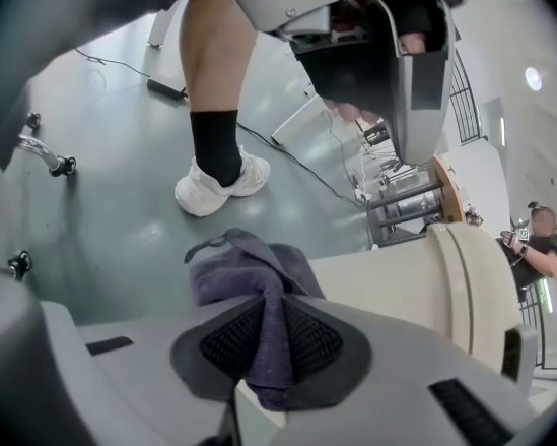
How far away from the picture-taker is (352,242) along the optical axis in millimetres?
920

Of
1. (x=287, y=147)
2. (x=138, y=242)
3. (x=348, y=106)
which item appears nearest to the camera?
(x=348, y=106)

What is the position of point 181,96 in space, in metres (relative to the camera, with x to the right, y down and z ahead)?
(-0.304, -0.398, 0.340)

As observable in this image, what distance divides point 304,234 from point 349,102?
0.52 m

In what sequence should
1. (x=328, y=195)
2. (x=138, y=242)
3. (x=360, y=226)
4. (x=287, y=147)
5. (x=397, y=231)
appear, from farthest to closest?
1. (x=397, y=231)
2. (x=360, y=226)
3. (x=328, y=195)
4. (x=287, y=147)
5. (x=138, y=242)

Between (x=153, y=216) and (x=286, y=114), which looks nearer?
(x=153, y=216)

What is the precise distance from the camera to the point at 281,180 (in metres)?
0.57

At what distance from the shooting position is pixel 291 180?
61.9cm

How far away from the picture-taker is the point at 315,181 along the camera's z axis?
760 millimetres

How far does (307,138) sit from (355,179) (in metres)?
0.77

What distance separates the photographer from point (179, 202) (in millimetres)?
290

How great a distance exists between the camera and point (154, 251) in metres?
0.25

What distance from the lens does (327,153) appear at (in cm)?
101.8

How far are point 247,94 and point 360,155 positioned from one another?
6.731ft

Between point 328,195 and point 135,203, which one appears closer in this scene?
point 135,203

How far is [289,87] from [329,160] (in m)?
0.69

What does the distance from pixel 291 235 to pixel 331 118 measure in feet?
5.74

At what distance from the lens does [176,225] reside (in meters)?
0.29

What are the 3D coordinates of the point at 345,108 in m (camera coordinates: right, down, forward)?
(0.055, -0.092, 0.100)

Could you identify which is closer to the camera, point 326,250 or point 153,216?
point 153,216

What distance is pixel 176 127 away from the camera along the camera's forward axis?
332mm

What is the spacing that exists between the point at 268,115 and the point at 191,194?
1.979 feet

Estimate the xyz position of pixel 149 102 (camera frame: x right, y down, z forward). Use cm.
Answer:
(-36.8, -34.6, 28.0)
